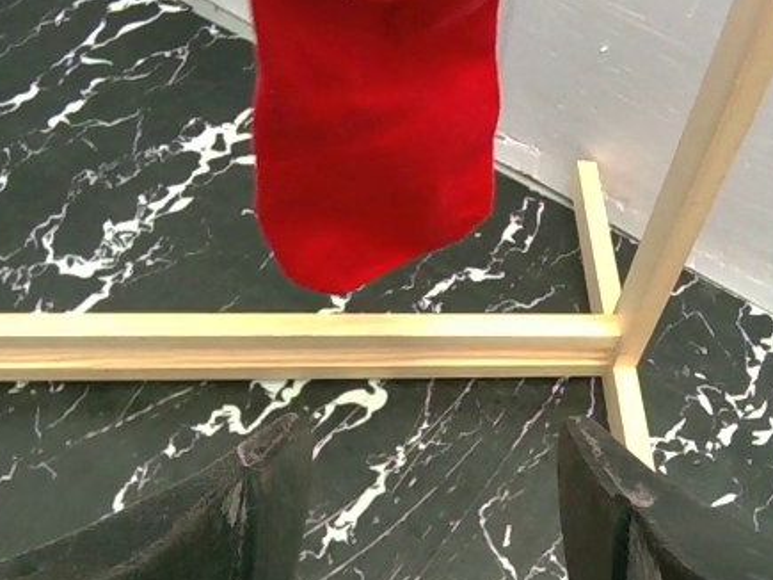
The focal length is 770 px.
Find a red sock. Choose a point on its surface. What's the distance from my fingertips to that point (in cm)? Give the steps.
Where the fingertips would meet: pixel (429, 434), depth ≈ 14.9 cm
Red sock: pixel (340, 182), depth ≈ 19.4 cm
Ahead = object depth - fingertip depth = 19.4 - 14.9 = 4.5 cm
Right of the fingertips ≈ -2.5 cm
Down from the fingertips ≈ -5.8 cm
Distance = √(ahead² + right² + down²) = √(4.5² + (-2.5)² + (-5.8)²) = 7.8 cm
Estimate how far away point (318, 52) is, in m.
0.170
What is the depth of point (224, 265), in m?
0.437
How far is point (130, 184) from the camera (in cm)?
46.4
